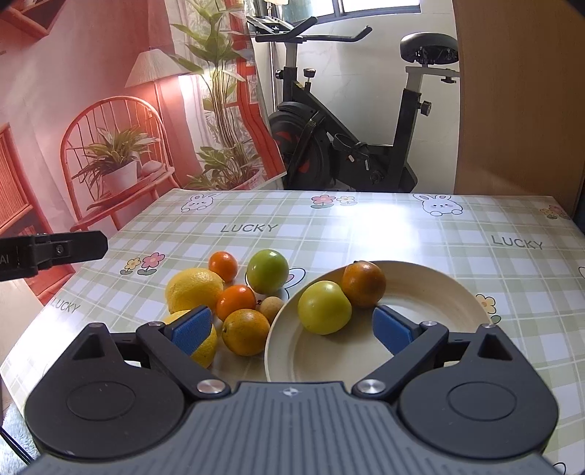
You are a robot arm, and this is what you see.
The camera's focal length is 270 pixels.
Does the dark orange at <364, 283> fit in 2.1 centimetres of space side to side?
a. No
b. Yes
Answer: a.
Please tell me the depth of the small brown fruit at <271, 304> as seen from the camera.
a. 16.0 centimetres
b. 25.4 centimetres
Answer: b.
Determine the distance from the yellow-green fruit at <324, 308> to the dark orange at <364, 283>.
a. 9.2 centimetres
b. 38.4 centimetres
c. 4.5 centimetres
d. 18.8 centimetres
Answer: c.
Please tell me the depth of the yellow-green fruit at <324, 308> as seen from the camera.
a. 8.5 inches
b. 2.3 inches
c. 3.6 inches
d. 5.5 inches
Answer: a.
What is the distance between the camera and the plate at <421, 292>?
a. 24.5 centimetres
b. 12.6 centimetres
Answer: a.
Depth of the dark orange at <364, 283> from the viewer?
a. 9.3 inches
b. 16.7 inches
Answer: a.
